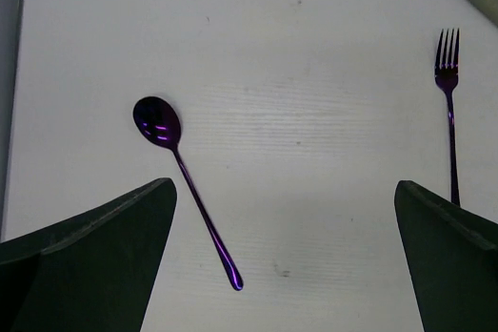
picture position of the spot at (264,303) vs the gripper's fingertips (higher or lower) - Lower.
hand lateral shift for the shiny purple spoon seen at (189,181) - 10.4 cm left.
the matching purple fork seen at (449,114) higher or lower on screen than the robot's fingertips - Higher.
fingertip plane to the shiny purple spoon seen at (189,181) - 12.3 cm.
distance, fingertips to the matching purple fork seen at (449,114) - 27.6 cm.
